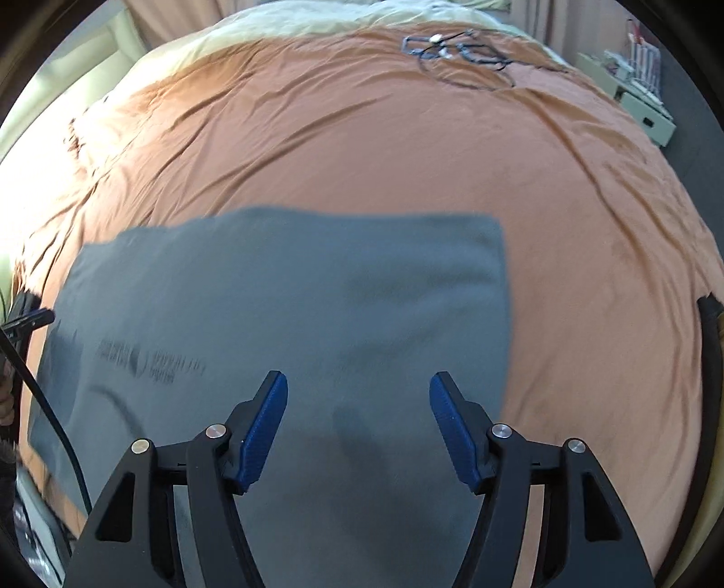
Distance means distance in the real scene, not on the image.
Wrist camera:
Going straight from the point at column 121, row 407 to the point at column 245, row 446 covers 0.23m.
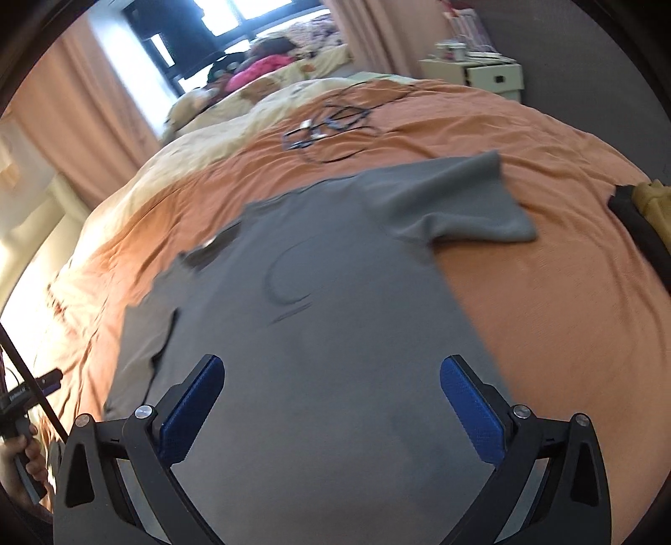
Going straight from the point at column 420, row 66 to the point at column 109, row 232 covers 1.54m.
